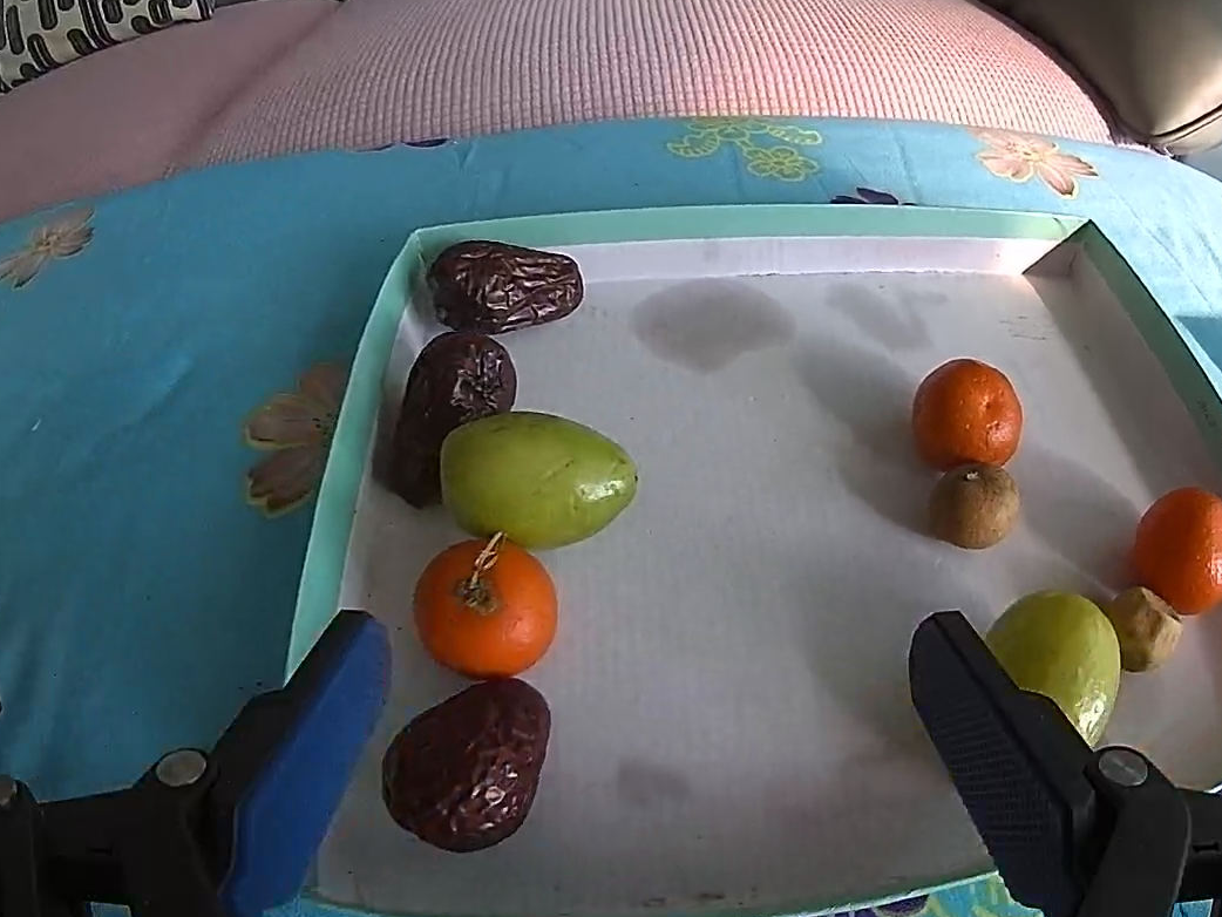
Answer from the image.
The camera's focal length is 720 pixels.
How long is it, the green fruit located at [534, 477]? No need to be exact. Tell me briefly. It measures roughly 2 inches.
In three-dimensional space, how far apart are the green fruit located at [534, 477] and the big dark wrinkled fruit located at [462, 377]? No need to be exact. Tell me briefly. About 2 inches.
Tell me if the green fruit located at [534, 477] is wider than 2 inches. No.
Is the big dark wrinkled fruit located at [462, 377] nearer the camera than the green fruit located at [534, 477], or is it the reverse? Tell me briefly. The green fruit is in front.
